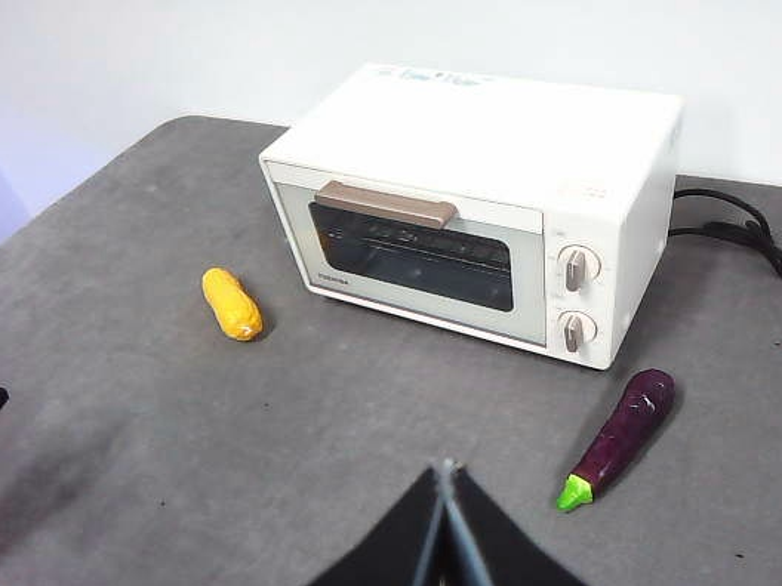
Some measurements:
Side to side, the width of the oven near (483, 207) is about 0.264 meters.
Seen from the camera, the oven near (483, 207) lies at a depth of 0.566 meters.
The object referred to as the oven near (483, 207) is roughly 0.410 meters long.
